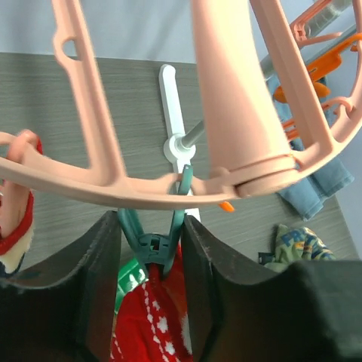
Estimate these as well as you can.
(1) How far off are the gripper fingertips from the teal peg at (153,242)? Give it in centimeters. Digits only.
Solution: 1.3
